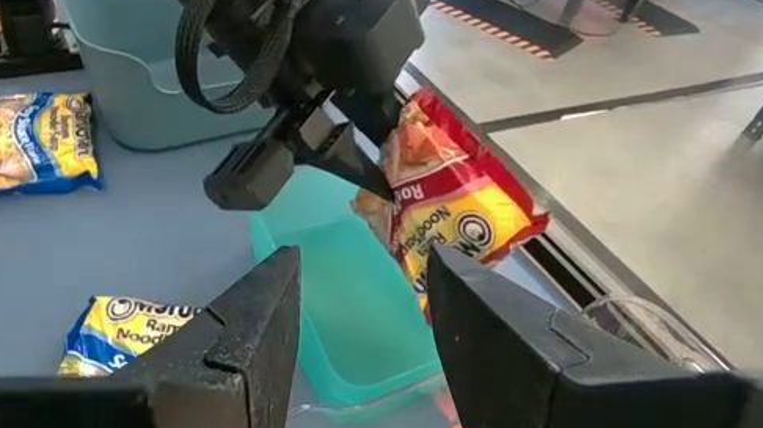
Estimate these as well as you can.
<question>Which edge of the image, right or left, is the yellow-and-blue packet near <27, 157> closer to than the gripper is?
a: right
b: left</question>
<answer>b</answer>
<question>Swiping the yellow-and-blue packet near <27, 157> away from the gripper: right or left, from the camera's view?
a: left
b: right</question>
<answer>a</answer>
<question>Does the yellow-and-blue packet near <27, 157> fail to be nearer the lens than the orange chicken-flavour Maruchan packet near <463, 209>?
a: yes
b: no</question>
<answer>a</answer>
